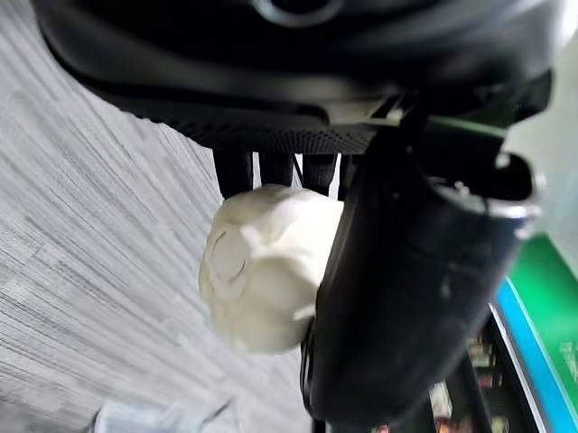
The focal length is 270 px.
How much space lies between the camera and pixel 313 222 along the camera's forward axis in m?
0.11

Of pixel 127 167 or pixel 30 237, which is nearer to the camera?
pixel 30 237

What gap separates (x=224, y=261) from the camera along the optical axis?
111 millimetres

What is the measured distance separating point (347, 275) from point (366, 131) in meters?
0.04

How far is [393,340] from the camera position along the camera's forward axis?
0.06m

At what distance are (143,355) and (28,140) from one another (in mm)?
713

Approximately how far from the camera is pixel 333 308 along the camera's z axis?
0.07 metres

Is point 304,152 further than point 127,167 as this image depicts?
No

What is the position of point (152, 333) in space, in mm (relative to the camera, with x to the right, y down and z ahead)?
(-531, 370, 967)

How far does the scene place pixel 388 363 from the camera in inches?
2.64

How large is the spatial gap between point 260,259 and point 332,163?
2.30 inches

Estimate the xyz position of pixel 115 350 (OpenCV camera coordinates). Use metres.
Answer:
(-0.572, 0.373, 0.836)

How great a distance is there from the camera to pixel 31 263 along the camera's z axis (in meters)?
0.67

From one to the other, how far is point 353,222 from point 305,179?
80 mm

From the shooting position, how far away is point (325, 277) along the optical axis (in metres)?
0.08

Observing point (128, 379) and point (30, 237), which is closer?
point (30, 237)

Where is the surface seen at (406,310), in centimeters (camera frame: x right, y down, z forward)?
(2.2, 1.8, 5.8)

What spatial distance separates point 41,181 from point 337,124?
37.73 inches

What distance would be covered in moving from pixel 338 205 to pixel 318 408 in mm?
75

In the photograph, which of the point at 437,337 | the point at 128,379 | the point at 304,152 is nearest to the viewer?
the point at 437,337

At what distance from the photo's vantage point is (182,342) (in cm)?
109.4

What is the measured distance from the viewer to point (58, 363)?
695 millimetres

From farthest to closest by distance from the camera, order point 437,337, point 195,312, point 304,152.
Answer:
point 195,312 → point 304,152 → point 437,337
